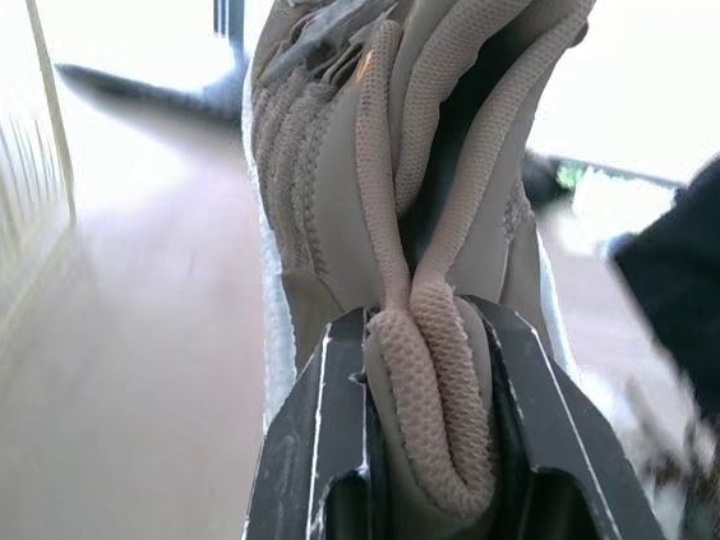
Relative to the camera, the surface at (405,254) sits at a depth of 8.1 centimetres.
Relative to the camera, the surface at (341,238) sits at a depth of 8.8 centimetres.
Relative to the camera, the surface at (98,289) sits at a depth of 36.3 centimetres.
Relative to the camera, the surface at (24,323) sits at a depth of 33.4 centimetres.
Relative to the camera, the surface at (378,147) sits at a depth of 8.0 centimetres.
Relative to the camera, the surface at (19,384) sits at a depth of 30.0 centimetres.
